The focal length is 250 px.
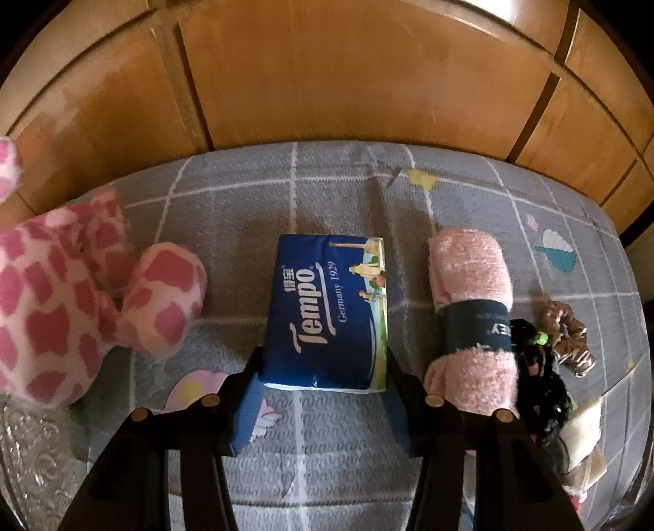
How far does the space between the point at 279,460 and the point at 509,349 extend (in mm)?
130

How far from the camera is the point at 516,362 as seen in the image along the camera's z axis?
3.98 inches

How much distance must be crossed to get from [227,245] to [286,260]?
0.060 metres

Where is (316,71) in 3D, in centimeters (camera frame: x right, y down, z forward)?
(-0.4, -18.4, 15.9)

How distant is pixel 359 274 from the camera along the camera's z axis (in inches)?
4.57

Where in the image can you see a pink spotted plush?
[82, 306]

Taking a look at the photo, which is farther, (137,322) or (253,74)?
(253,74)

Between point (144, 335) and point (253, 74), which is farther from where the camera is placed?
point (253, 74)

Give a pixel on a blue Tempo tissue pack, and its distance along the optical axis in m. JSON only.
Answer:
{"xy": [327, 310], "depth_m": 0.108}

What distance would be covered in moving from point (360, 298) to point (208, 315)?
0.088 m

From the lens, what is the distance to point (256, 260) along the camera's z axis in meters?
0.151

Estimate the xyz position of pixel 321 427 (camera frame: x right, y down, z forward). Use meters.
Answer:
(0.000, 0.073, 0.115)

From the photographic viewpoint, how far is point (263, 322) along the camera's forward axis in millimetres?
136

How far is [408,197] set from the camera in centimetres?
17.2

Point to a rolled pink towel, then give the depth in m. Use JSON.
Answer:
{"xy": [469, 286], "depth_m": 0.113}

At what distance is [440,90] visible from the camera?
168mm

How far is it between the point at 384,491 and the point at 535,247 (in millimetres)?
226

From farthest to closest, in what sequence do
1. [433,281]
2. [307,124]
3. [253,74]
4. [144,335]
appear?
[307,124] > [253,74] > [433,281] > [144,335]

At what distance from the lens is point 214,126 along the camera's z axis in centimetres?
19.7

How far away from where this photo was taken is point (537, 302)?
14.4 cm
